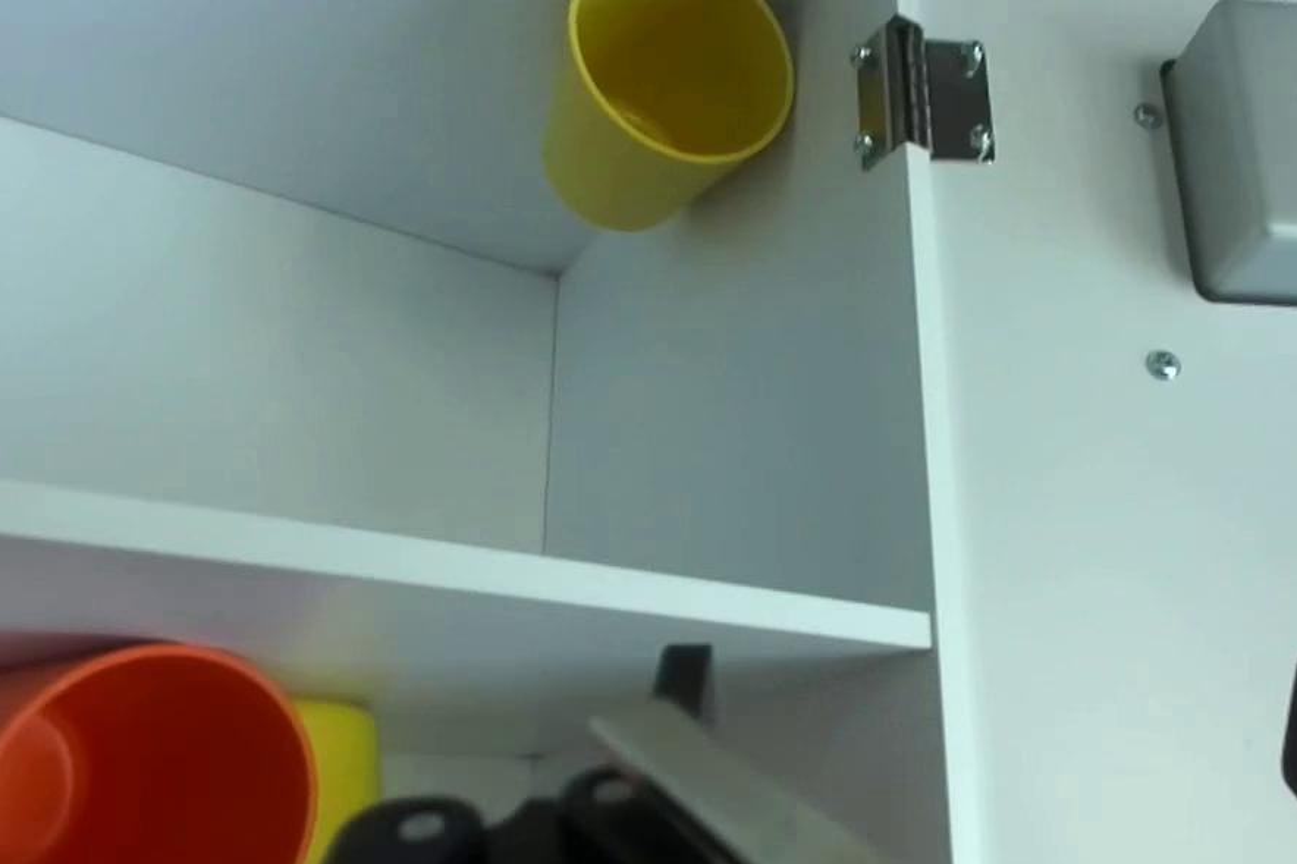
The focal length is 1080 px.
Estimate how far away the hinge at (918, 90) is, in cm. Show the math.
True size ~ 3.9 cm
Edges: (857, 95), (986, 85)
Size in pixels = sqrt((986 - 857)**2 + (95 - 85)**2) = 129 px
Distance from the camera = focal length * true size / size in pixels = 1080 * 3.9 / 129 = 32.7 cm
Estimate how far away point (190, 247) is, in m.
0.460
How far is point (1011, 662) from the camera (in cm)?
27.2
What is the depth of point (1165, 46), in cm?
34.4
